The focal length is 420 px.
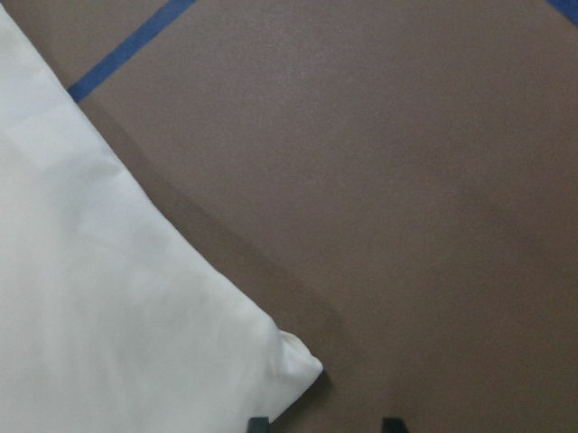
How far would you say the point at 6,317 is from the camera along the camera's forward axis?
18.9cm

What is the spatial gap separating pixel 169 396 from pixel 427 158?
144 millimetres

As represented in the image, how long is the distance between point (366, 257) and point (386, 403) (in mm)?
56

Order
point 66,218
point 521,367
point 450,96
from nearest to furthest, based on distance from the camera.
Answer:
point 521,367 < point 450,96 < point 66,218

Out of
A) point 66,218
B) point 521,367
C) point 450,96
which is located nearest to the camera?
point 521,367

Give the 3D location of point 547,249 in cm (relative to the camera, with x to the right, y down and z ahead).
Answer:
(9.7, 1.3, 15.8)

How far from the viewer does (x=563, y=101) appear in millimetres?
166

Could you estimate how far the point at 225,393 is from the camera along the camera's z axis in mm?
166

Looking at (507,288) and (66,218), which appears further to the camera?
(66,218)

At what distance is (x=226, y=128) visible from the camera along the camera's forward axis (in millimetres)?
190

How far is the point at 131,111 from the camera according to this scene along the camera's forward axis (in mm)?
201

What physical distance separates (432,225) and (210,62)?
0.125m

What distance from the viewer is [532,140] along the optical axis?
0.165m

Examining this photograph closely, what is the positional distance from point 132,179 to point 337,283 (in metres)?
0.103

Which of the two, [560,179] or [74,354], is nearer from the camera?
[560,179]

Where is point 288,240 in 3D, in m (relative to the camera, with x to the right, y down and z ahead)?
(-0.001, 0.011, 0.176)

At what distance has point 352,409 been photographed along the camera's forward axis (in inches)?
6.32

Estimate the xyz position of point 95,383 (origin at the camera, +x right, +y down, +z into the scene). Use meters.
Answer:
(-0.084, 0.073, 0.179)

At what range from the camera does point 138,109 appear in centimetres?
20.1

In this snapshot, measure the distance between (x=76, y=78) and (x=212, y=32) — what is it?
74 millimetres

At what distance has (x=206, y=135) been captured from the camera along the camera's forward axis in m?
0.192

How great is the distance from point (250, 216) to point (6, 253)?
0.118m
